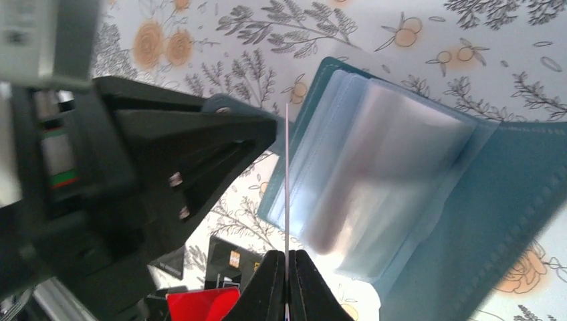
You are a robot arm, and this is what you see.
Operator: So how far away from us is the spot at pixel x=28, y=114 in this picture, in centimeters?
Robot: 9.5 centimeters.
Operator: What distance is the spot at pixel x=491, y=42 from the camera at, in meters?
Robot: About 0.133 meters from the camera.
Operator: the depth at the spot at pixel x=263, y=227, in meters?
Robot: It's roughly 0.202 meters from the lens.
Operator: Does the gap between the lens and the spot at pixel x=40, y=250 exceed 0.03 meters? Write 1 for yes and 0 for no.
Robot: 1
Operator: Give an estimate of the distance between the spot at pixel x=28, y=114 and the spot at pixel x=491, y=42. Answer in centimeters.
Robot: They're about 19.1 centimeters apart.
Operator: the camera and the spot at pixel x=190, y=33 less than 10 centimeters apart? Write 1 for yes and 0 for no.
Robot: 0
